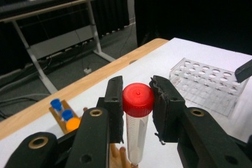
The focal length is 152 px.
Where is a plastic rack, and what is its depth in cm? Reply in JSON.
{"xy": [209, 82], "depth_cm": 33.3}
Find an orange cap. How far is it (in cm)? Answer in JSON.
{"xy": [72, 123], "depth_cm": 21.3}
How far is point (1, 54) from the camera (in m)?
1.734
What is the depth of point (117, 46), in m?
2.109
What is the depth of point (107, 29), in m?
2.445
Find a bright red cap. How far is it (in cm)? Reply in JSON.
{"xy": [137, 99], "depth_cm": 8.8}
